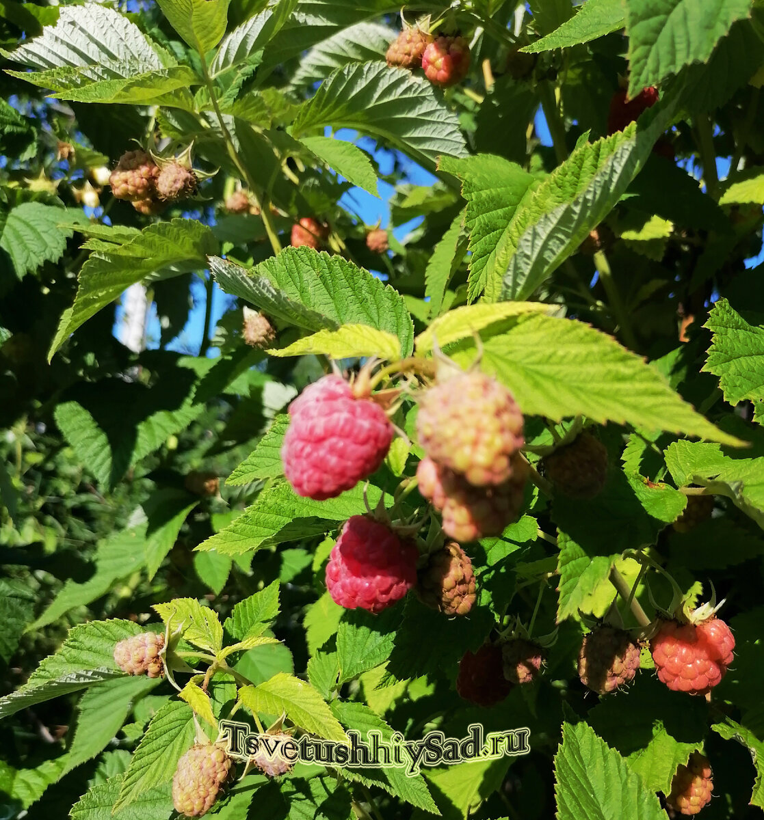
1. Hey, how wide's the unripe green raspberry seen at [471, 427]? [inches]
0.8 inches
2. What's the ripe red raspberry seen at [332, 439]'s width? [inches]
0.7 inches
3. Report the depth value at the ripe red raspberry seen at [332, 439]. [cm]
19.0 centimeters
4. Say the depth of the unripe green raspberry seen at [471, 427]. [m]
0.170 meters
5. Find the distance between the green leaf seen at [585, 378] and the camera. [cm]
19.1 centimeters
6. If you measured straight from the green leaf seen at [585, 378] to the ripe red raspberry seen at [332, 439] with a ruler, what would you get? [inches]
1.9 inches
